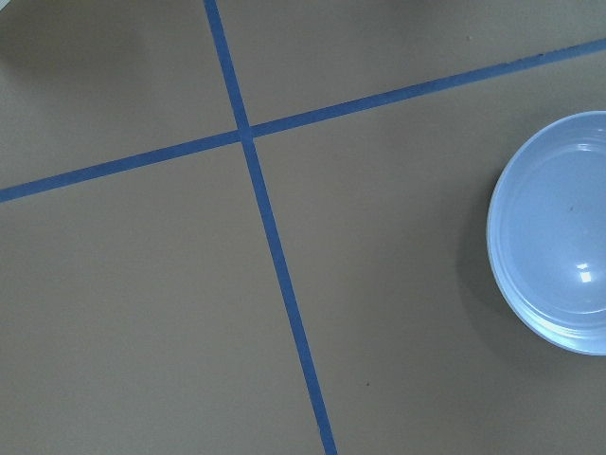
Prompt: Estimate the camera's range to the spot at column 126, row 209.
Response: 0.391 m.

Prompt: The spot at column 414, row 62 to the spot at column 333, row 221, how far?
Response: 0.153 m.

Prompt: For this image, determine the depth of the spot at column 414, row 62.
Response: 0.378 m.

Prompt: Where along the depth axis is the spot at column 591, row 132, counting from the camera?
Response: 0.366 m.

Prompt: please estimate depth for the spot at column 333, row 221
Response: 0.382 m.

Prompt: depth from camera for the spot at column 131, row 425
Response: 0.390 m.

